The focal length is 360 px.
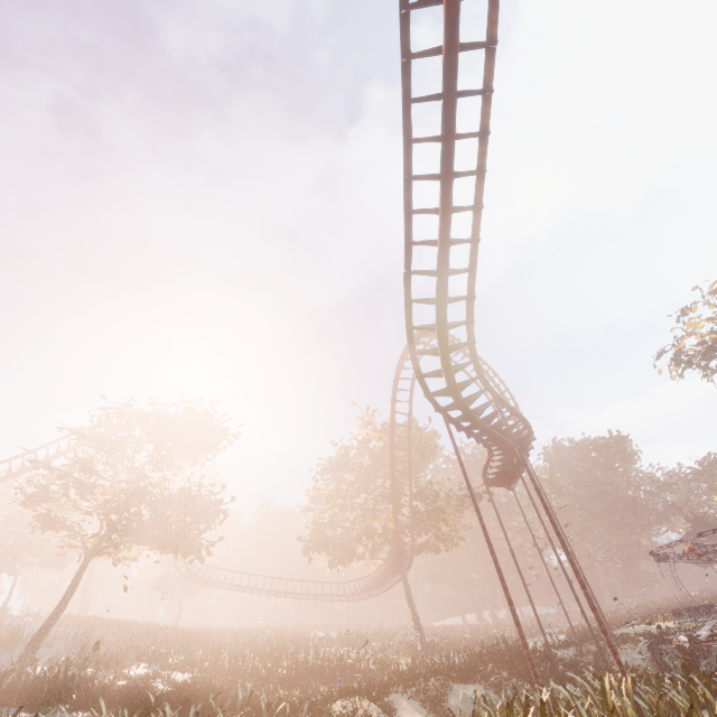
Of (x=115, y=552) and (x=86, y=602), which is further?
(x=86, y=602)

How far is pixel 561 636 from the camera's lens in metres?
33.2

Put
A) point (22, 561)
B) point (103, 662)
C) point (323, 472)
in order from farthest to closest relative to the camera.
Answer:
point (22, 561), point (323, 472), point (103, 662)

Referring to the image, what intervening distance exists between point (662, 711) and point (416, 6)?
51.1 feet

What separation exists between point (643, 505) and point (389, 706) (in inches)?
2650

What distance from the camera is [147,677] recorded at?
60.2 ft

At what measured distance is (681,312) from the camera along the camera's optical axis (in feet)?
126

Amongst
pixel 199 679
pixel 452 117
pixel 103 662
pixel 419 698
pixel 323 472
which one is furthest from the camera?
pixel 323 472

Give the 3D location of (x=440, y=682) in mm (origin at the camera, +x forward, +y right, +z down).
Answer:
(15492, 3558, 14016)

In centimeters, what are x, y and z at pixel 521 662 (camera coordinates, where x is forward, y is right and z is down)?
(1797, 817, 1525)

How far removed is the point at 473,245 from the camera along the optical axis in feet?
37.2

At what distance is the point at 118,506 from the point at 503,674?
21.3 metres

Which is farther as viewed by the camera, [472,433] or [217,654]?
[217,654]

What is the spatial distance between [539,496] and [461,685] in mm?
10291

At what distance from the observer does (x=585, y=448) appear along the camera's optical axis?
70.4 meters

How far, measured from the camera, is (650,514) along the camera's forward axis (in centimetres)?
5903

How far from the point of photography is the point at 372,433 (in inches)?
1551

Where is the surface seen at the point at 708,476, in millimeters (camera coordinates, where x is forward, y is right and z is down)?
(64812, 63293, 21368)

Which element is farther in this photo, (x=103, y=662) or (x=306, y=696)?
(x=103, y=662)

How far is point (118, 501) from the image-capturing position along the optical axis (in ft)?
65.4

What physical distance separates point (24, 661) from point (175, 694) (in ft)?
29.3

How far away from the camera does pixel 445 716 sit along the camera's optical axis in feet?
44.1

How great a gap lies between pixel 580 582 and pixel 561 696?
2847mm
